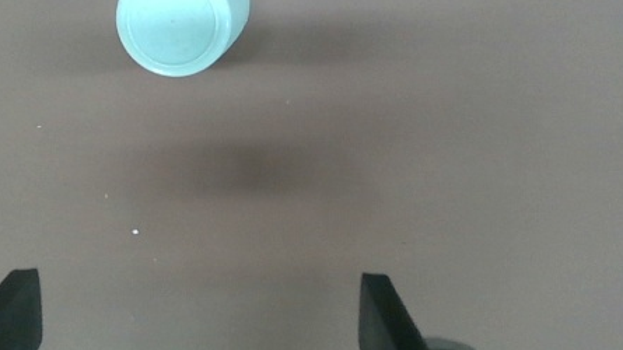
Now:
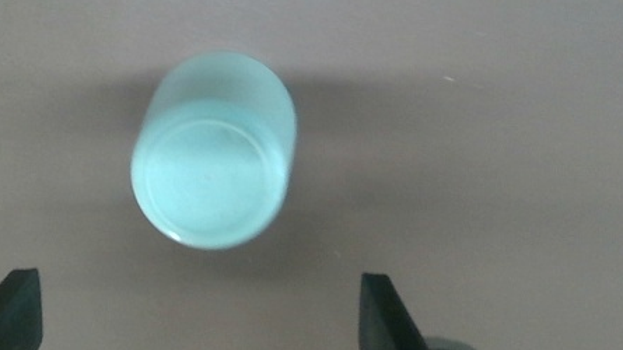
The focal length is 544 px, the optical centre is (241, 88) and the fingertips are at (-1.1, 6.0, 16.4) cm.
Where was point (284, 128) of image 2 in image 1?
out of view
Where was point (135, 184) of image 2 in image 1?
[119, 27]
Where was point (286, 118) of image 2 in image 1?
out of view
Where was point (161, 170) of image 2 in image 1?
[138, 16]
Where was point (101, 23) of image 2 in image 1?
out of view
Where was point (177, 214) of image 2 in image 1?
[151, 50]
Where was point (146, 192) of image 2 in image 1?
[127, 33]
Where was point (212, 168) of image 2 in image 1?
[177, 15]
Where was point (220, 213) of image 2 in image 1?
[184, 49]
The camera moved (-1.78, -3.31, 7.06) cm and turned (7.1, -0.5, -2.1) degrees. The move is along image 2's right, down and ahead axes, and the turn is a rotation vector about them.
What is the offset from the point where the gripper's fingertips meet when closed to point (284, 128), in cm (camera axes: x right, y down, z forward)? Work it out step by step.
Match in image 1: out of view, so can't triangulate
Estimated depth ≈ 23.1 cm
Right of the camera = (x − centre x) × depth / focal length = (284 − 241) × 23.1 / 544 = 1.8 cm
Down from the camera = (y − centre y) × depth / focal length = (128 − 88) × 23.1 / 544 = 1.7 cm
From the fingertips = (right, down, depth) − fingertips = (1.8, 1.7, 23.1) − (-1.1, 6.0, 16.4) = (2.9, -4.3, 6.7) cm
Between the fingers? no
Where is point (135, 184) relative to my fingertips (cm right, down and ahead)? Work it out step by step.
Match in image 1: (119, 27)
Lens distortion: small
Corrected for the turn = (119, 27) rotated by (-7.1, 0.5, 2.1) degrees = (126, 90)
Parallax in y = 90 − 184 = -94 px
Pixels from centre = 90 − 88 = 2 px
Depth = (focal length × move down − pixels from centre × move ahead) / parallax = (544 × (-3.31) − 2 × 7.06) / (-94) = (-1800.64 − 14.12) / (-94) = -1814.76 / (-94) = 19.3 cm
Right of the camera = (x − centre x) × depth / focal length = (135 − 241) × 19.3 / 544 = -3.8 cm
Down from the camera = (y − centre y) × depth / focal length = (184 − 88) × 19.3 / 544 = 3.4 cm
From the fingertips = (right, down, depth) − fingertips = (-3.8, 3.4, 19.3) − (-1.1, 6.0, 16.4) = (-2.7, -2.6, 2.9) cm
Between the fingers? no
